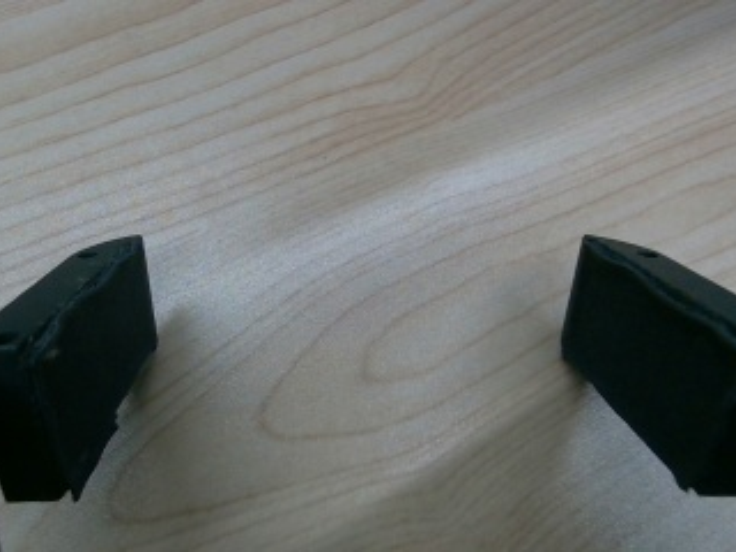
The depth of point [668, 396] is 0.082 m.
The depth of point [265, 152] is 0.116 m.
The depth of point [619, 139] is 0.129 m.
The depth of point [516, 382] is 0.098 m.
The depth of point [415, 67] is 0.131 m.
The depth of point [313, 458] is 0.088 m.
